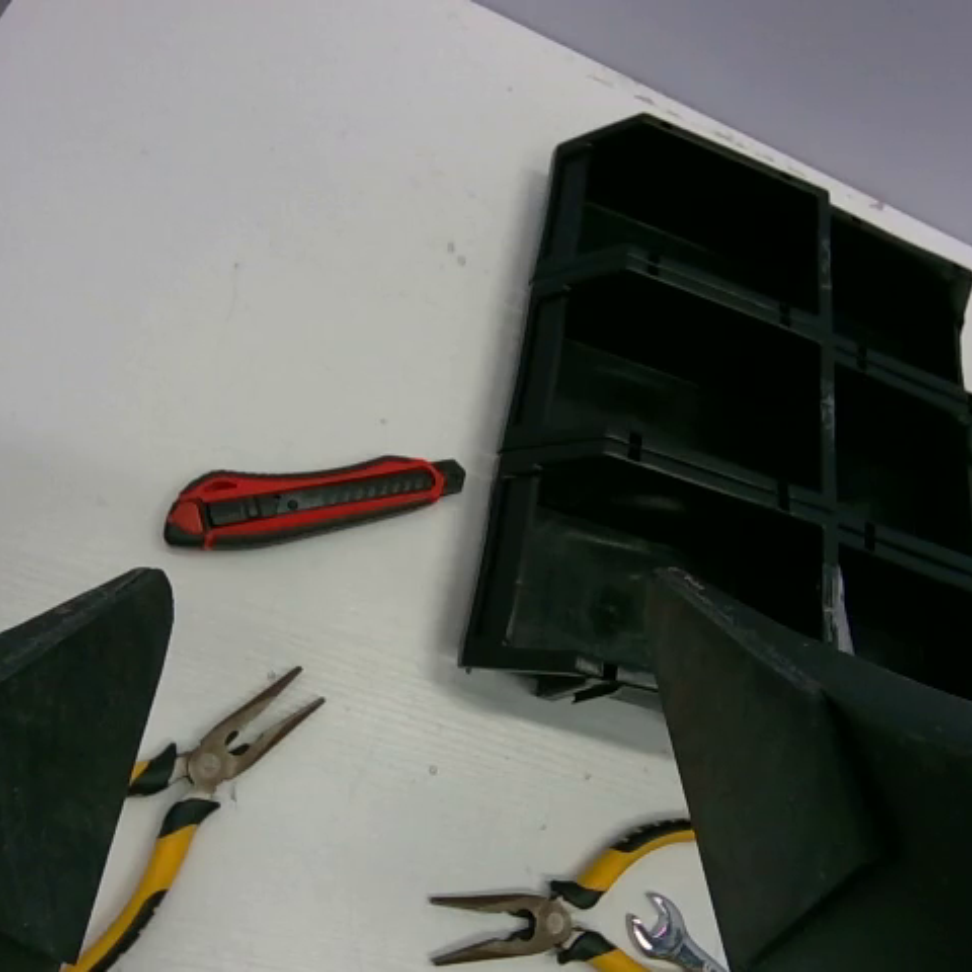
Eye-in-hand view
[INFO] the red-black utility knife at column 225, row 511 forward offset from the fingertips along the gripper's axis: 15.4 centimeters.
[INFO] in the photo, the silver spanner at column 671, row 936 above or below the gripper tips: Below.
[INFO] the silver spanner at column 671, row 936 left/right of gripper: Right.
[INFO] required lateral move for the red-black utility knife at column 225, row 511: Left.
